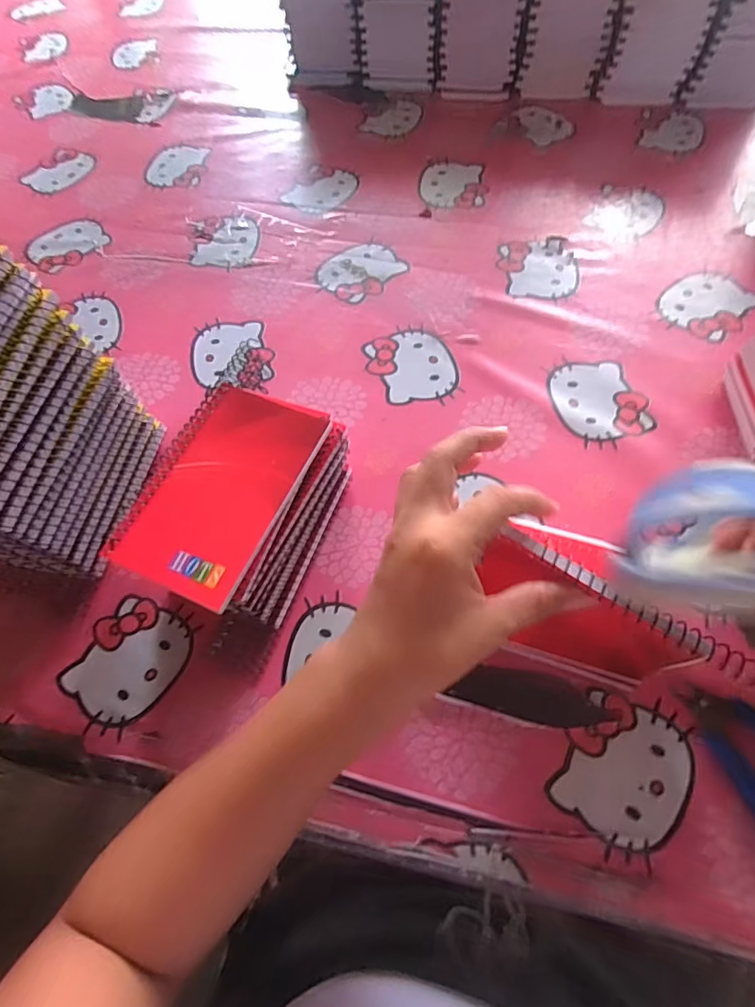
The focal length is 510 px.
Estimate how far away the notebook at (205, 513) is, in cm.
30.3
